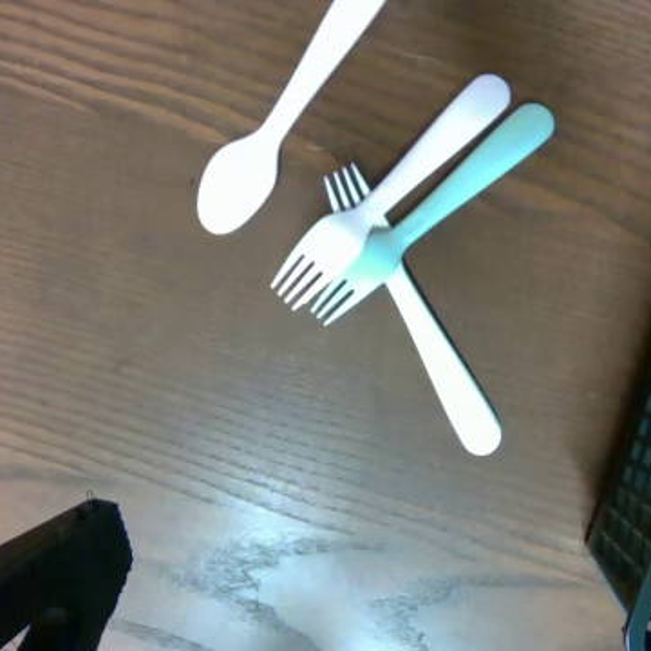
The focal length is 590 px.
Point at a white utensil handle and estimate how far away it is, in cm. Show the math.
Pixel: (458, 391)
Edge pixels: (398, 268), (490, 453)
Size in pixels = √((490 − 398)² + (453 − 268)²) = 207 px
True size ≈ 10.7 cm
Distance = focal length × true size / size in pixels = 590 × 10.7 / 207 = 30.5 cm
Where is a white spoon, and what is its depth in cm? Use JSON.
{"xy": [237, 181], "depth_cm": 29.5}
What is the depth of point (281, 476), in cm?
30.1
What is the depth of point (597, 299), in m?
0.31
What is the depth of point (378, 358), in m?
0.30
